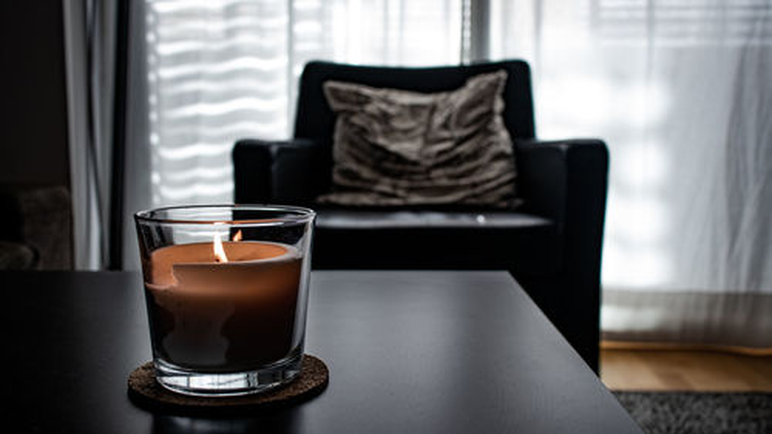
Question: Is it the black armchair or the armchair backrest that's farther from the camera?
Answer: The armchair backrest

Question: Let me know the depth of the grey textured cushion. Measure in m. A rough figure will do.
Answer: 2.4 m

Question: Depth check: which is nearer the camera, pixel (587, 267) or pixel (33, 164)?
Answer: Pixel (587, 267)

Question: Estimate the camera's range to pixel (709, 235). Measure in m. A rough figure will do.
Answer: 2.7 m

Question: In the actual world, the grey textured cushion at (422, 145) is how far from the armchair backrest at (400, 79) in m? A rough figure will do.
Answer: 0.3 m

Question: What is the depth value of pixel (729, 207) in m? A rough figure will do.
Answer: 2.7 m

